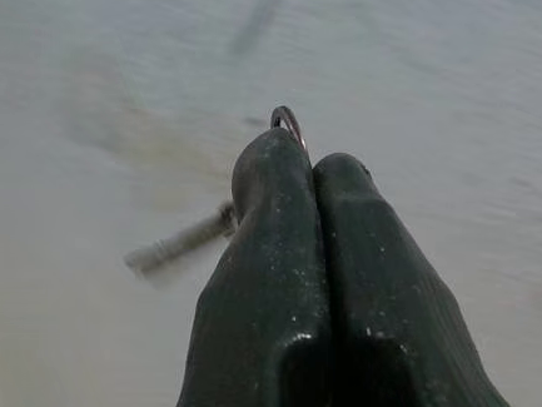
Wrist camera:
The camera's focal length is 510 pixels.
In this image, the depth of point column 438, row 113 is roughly 0.201 meters.
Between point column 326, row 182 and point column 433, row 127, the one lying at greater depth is point column 433, row 127.
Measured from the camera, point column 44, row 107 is 0.279 meters away.
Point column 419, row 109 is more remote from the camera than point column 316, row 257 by 0.137 meters.
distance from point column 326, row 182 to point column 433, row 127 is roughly 0.134 meters
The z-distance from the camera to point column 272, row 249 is 0.065 meters.
